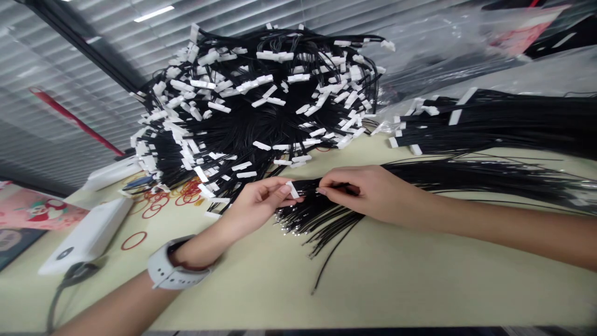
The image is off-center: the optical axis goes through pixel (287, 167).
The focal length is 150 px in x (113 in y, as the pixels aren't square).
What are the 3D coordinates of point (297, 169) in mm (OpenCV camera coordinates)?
(20, 6, 283)

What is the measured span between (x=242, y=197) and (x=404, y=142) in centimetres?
28.5

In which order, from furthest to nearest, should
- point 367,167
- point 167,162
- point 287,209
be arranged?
1. point 167,162
2. point 287,209
3. point 367,167

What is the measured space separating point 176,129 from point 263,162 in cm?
14.5

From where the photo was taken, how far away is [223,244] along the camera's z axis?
15.3cm

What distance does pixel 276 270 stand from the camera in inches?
6.22

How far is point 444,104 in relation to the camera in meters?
0.255

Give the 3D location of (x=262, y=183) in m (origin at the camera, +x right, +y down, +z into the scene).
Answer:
(-0.031, 0.027, 0.187)

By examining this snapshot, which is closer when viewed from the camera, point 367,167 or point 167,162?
point 367,167

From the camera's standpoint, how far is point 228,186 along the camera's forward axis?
0.249 metres

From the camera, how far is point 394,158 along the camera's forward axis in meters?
0.245

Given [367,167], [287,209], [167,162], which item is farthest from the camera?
[167,162]

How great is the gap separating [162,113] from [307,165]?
10.14 inches

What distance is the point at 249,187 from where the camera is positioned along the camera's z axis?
181 millimetres

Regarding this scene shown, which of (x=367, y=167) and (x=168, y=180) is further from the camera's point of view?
(x=168, y=180)

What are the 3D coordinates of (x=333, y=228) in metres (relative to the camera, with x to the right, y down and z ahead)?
(0.056, 0.098, 0.177)

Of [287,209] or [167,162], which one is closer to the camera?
[287,209]

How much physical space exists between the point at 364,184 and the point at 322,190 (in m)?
0.054

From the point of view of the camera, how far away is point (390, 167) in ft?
0.745

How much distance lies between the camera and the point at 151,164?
326mm

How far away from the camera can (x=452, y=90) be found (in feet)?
0.946

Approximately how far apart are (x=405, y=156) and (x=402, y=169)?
1.84 inches

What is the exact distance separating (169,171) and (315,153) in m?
0.346
